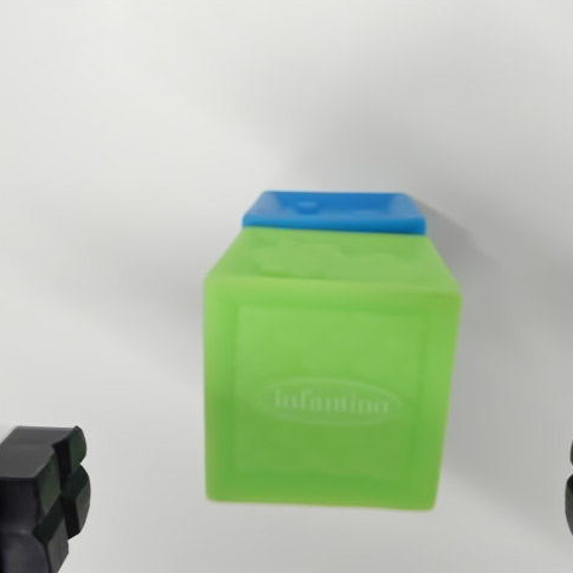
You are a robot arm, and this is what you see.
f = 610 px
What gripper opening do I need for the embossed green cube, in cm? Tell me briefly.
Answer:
Just about 5.2 cm.
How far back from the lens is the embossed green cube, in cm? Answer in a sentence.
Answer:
Its depth is about 12.7 cm.
